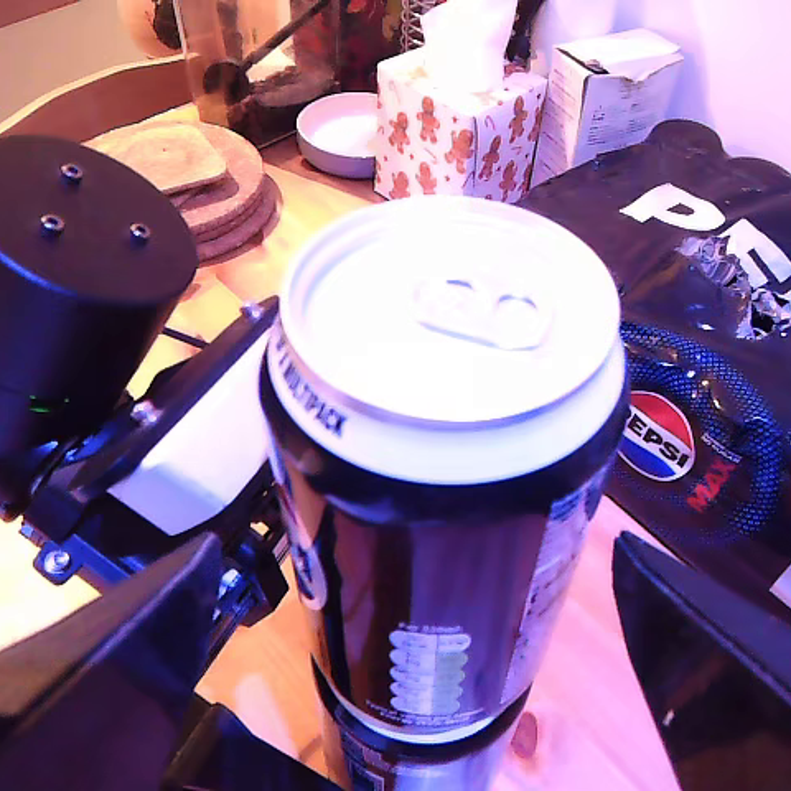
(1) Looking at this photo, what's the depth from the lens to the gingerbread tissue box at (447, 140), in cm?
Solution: 63.0 cm, roughly.
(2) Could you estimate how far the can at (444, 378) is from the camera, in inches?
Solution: 4.4 in, roughly.
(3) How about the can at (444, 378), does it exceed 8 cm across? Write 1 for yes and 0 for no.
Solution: 0
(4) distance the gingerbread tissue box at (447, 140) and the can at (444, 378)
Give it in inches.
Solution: Best guess: 22.1 in.
